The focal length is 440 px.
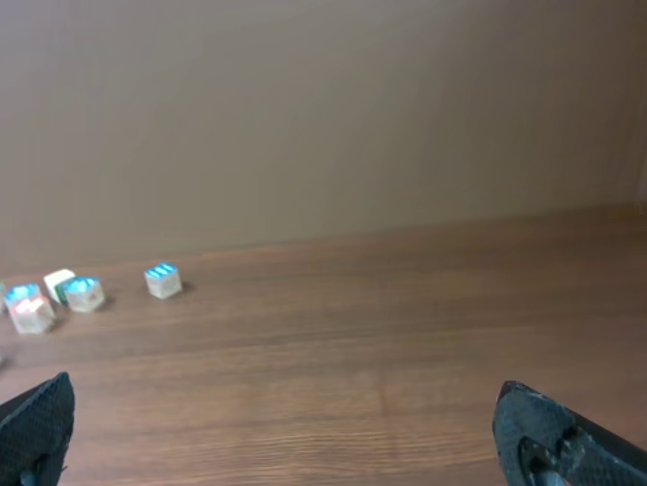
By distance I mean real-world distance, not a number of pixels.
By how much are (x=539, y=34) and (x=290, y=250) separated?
423mm

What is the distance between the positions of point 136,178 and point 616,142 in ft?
2.207

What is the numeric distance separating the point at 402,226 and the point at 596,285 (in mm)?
255

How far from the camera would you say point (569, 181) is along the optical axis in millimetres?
663

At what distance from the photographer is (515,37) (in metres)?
0.571

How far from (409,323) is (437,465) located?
0.527ft

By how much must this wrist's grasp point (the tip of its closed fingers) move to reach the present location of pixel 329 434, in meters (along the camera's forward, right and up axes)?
(0.230, 0.013, -0.107)

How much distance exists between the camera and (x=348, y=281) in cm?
52.7

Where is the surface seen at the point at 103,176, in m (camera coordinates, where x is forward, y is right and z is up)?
(0.575, -0.303, 0.092)

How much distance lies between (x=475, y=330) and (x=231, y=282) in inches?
11.21

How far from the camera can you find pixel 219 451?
314mm

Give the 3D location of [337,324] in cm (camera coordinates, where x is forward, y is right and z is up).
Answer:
(44.8, 1.3, -8.3)

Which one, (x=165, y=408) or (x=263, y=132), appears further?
(x=263, y=132)

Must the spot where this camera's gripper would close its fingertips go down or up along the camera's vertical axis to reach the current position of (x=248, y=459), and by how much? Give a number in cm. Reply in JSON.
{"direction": "down", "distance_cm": 12.0}

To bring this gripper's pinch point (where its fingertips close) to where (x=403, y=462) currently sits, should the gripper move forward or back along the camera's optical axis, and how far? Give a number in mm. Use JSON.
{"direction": "forward", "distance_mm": 207}

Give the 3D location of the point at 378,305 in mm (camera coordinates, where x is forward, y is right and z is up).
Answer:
(475, 57, -67)

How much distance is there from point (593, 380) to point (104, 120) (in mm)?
594

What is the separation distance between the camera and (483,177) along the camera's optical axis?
64.4 centimetres

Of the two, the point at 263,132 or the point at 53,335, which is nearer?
the point at 53,335

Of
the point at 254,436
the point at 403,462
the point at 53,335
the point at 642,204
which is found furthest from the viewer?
the point at 642,204

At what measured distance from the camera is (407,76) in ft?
1.880

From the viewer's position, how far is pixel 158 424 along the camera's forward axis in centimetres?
33.9

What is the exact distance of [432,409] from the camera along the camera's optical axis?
0.342 metres

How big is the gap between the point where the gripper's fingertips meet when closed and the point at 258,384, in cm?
29.8

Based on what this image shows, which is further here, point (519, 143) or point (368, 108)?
point (519, 143)

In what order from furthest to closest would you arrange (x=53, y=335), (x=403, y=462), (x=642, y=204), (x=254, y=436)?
(x=642, y=204)
(x=53, y=335)
(x=254, y=436)
(x=403, y=462)

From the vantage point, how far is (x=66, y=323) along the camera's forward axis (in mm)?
481
